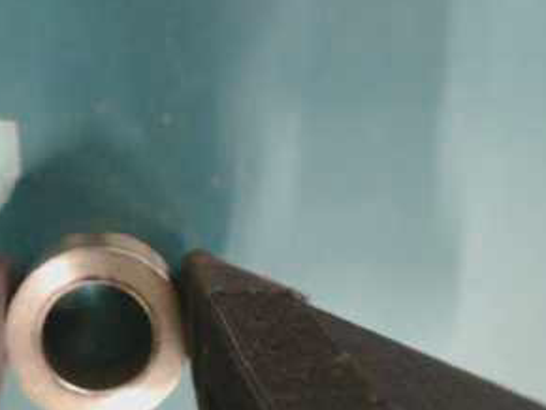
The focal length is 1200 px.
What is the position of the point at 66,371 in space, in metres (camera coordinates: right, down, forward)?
(-0.030, 0.024, 0.172)

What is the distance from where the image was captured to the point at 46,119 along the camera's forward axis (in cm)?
17.9

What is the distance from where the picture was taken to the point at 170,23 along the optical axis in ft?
0.588

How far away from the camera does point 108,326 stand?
17.7cm

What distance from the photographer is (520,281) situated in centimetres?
19.6

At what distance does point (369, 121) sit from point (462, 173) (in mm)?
17

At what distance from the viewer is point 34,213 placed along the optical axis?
18.2 centimetres

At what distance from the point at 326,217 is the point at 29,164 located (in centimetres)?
4.7

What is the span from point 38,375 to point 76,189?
30 mm

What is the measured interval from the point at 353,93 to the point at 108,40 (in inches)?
1.50

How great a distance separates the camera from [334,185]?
188mm

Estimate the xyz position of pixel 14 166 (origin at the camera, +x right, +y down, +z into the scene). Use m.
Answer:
(-0.039, -0.006, 0.180)

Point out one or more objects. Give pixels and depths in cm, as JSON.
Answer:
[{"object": "washer", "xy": [96, 328], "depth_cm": 17.7}]

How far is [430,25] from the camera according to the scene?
18.5 centimetres

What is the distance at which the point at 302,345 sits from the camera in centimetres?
12.1
